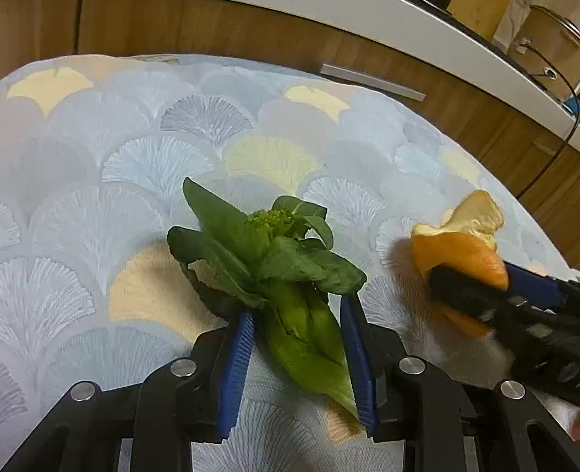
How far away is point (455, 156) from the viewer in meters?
0.292

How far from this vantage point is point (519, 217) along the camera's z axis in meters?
0.280

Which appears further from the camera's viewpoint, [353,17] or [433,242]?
[353,17]

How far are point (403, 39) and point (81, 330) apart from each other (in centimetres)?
34.7

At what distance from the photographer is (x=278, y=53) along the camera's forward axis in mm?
277

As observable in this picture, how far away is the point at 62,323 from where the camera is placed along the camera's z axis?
99 millimetres

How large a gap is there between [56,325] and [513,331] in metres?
0.163

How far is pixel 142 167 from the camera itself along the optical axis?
0.152 metres

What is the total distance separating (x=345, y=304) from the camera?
4.28 inches

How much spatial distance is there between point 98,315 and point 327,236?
90 mm

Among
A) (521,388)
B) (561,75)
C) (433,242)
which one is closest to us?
(521,388)

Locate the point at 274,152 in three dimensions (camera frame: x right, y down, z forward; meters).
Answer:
(-0.009, -0.048, 0.192)

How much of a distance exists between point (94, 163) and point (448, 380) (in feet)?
0.542

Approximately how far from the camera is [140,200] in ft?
0.464

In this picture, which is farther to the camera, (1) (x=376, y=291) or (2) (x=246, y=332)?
(1) (x=376, y=291)

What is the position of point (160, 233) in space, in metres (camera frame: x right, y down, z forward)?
(-0.055, -0.001, 0.136)

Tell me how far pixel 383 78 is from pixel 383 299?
0.879 feet

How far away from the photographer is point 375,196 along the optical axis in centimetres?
20.5

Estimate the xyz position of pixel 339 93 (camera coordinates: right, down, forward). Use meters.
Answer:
(0.042, -0.121, 0.269)

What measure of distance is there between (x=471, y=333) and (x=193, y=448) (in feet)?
0.461

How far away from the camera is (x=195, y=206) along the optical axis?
126 millimetres

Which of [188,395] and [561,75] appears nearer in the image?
[188,395]

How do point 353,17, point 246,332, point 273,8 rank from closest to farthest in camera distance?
point 246,332, point 273,8, point 353,17
